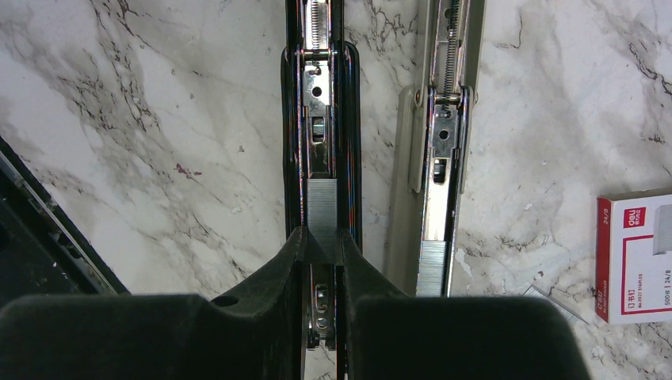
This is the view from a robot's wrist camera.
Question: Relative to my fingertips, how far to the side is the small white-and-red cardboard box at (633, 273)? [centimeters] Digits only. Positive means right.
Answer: 15.5

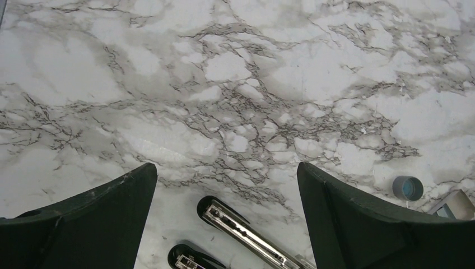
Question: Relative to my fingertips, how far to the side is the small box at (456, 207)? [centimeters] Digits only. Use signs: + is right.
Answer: 30.7

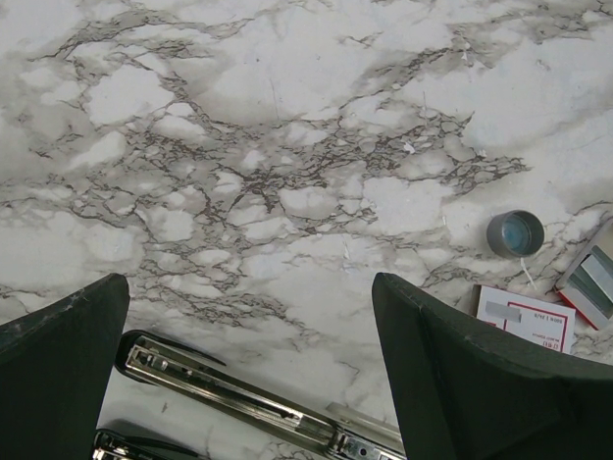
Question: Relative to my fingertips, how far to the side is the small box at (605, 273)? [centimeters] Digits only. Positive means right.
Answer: 24.1

